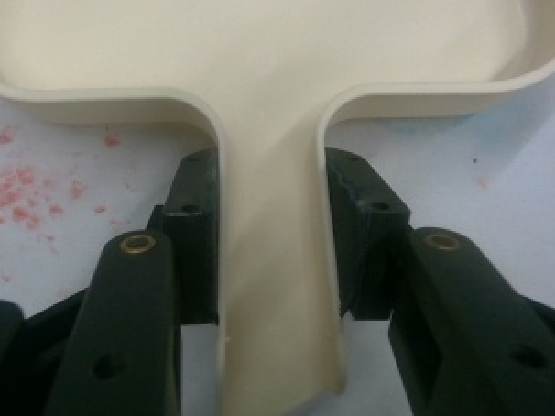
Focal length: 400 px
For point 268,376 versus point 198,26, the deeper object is point 198,26.
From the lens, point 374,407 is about eleven centimetres away.
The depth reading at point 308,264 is ten centimetres.
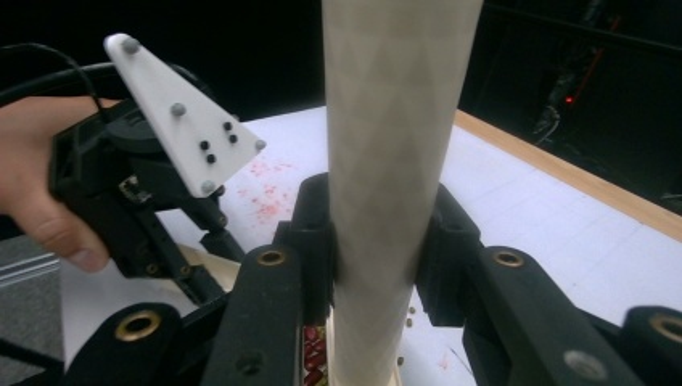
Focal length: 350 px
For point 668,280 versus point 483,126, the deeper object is point 483,126.
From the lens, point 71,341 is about twenty-two centimetres away.
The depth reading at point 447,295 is eight centimetres.
